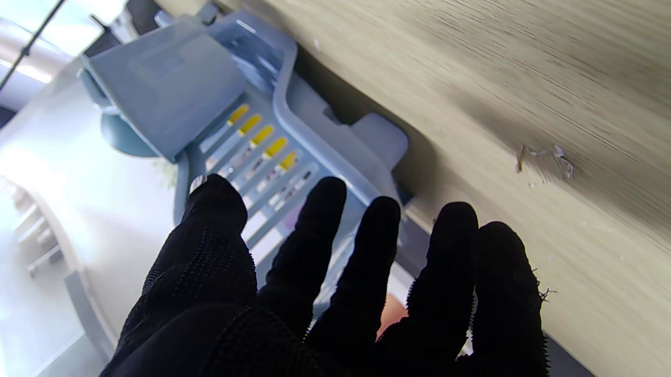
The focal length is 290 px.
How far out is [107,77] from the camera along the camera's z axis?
23.3 centimetres

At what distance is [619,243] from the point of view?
0.144 m

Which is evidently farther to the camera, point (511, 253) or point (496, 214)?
point (496, 214)

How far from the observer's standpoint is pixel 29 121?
956 millimetres

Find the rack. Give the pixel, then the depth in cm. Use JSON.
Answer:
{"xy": [293, 130], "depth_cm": 24.0}

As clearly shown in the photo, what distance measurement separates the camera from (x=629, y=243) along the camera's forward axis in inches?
5.45

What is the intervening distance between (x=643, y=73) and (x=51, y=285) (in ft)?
3.817

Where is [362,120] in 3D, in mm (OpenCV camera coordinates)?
(32, -66, 256)

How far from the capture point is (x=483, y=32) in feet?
0.349

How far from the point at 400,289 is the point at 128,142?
533 millimetres

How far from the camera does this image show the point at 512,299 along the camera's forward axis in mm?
93

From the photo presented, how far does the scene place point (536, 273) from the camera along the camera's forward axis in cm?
27.7

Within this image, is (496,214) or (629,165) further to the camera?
(496,214)

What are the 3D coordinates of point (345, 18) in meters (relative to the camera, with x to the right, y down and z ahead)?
(0.011, -0.106, 0.171)

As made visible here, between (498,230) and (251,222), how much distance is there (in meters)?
0.182

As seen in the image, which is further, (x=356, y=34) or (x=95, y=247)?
(x=95, y=247)

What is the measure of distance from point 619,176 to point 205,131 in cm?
28.8

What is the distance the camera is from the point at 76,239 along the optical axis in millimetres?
843
